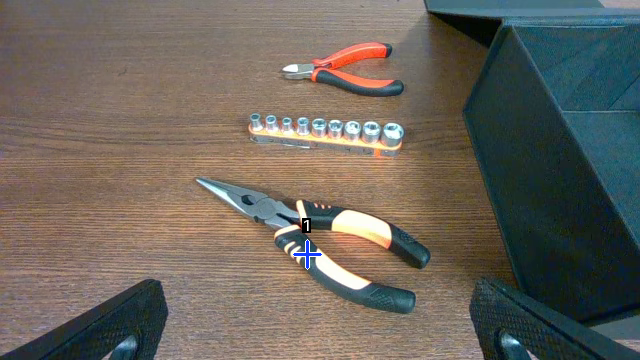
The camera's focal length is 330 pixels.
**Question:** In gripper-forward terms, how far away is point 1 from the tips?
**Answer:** 8.5 centimeters

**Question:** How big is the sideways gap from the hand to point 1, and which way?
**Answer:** Left: 0.7 centimeters

